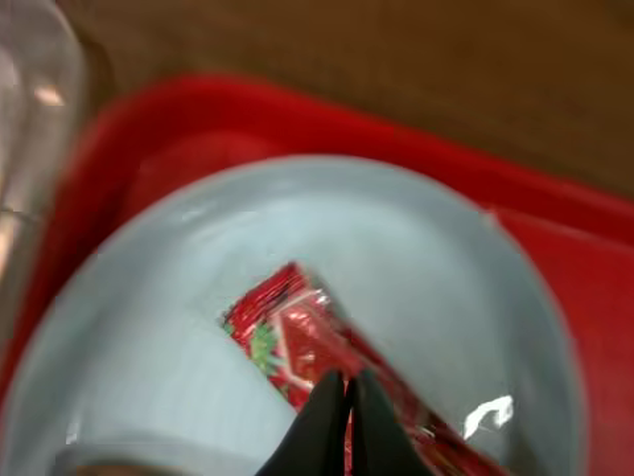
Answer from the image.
farthest of the surface at (x=465, y=74) and the surface at (x=164, y=161): The surface at (x=465, y=74).
farthest of the surface at (x=83, y=389) and the surface at (x=609, y=443): The surface at (x=609, y=443).
